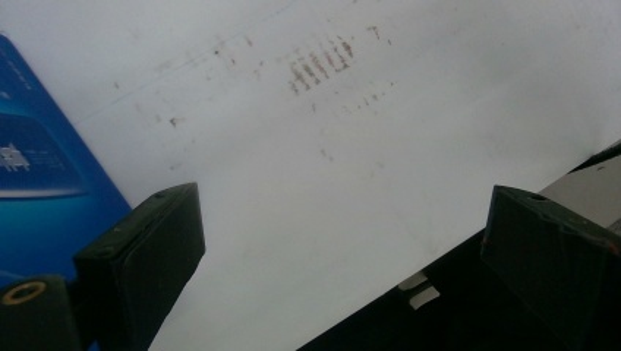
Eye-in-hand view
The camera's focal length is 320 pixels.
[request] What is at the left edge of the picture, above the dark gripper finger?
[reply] A glossy blue box-like object
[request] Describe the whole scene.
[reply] The camera looks down past two dark gripper fingers at a pale surface with brownish scuff marks on it. A shiny blue object with a small pale design comes in from the left. The lower right is mostly dark beyond the slanted edge of the surface, with a few pale bits showing.
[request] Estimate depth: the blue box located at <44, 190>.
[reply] About 7.7in
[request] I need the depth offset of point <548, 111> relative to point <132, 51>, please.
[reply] About 2.6in
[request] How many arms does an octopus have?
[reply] Eight
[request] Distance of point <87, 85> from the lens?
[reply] About 11.0in
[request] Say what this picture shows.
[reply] A robot gripper's two dark fingers are open over a scuffed white surface, with something blue at the left edge.
